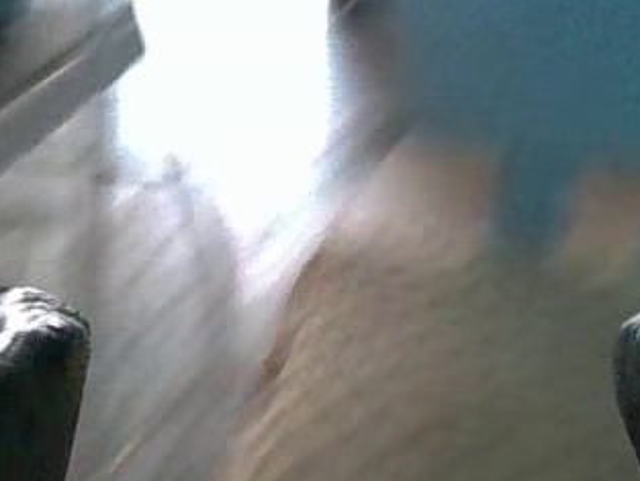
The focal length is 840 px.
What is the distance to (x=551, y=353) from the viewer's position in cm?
36.6

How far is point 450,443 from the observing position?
0.327m

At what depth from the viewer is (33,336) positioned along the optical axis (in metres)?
0.084

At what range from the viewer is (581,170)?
428 millimetres

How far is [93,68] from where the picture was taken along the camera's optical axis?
704 millimetres

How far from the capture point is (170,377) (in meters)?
0.849

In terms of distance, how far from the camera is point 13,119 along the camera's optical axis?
2.079ft

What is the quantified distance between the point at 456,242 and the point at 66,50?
41.7 cm

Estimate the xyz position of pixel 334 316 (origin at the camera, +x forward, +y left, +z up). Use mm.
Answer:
(407, -7, -38)

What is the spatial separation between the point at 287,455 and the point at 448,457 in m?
0.067

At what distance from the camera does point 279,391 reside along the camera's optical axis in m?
0.383

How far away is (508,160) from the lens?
17.03 inches

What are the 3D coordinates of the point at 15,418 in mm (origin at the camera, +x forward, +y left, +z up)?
(76, 28, -17)

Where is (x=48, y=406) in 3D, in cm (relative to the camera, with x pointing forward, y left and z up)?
(8.3, 2.8, -1.7)

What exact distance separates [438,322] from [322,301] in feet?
0.211
